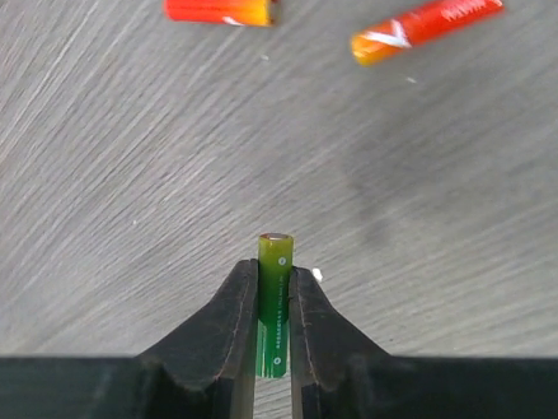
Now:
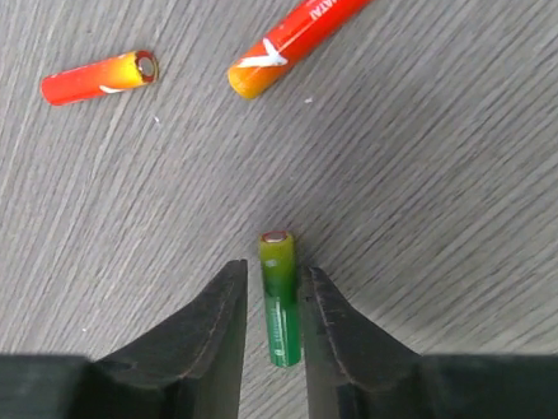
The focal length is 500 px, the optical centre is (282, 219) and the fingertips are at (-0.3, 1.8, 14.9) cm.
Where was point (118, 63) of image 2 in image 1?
[249, 1]
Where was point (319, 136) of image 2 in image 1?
[411, 112]
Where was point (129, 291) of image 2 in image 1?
[190, 198]
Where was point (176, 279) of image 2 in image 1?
[240, 198]
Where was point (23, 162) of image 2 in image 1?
[116, 60]
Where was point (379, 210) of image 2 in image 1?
[442, 185]
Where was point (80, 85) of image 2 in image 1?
[205, 10]
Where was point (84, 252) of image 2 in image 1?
[156, 155]
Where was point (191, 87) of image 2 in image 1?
[307, 38]
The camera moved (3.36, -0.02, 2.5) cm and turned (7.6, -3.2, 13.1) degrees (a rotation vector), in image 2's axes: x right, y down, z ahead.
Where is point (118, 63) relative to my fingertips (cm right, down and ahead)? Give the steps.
In image 1: (249, 1)
Lens distortion: small
With the camera's turn undone = (249, 1) rotated by (-7.6, 3.2, -13.1) degrees = (239, 85)
Shift in x = 239 − 118 = 121 px
Pixels from centre = 239 − 282 = -43 px
Depth = (focal length × move right − pixels from centre × move ahead) ÷ shift = (500 × 3.36 − (-43) × 2.5) ÷ 121 = (1680 − (-107.5)) ÷ 121 = 1787.5 ÷ 121 = 14.8 cm
Right of the camera = (x − centre x) × depth ÷ focal length = (118 − 282) × 14.8 ÷ 500 = -4.9 cm
Down from the camera = (y − centre y) × depth ÷ focal length = (63 − 219) × 14.8 ÷ 500 = -4.6 cm
Offset = (right, down, depth) − fingertips = (-4.9, -4.6, 14.8) − (-0.3, 1.8, 14.9) = (-4.6, -6.4, -0.1) cm
Between the fingers? no
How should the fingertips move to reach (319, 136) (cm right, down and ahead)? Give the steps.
In image 1: (411, 112)
Lens distortion: small
With the camera's turn undone = (411, 112) rotated by (-7.6, 3.2, -13.1) degrees = (418, 149)
Shift in x = 418 − 319 = 99 px
Pixels from centre = 418 − 282 = 136 px
Depth = (focal length × move right − pixels from centre × move ahead) ÷ shift = (500 × 3.36 − 136 × 2.5) ÷ 99 = (1680 − 340) ÷ 99 = 1340 ÷ 99 = 13.5 cm
Right of the camera = (x − centre x) × depth ÷ focal length = (319 − 282) × 13.5 ÷ 500 = 1.0 cm
Down from the camera = (y − centre y) × depth ÷ focal length = (136 − 219) × 13.5 ÷ 500 = -2.2 cm
Offset = (right, down, depth) − fingertips = (1.0, -2.2, 13.5) − (-0.3, 1.8, 14.9) = (1.3, -4.0, -1.4) cm
Between the fingers? no
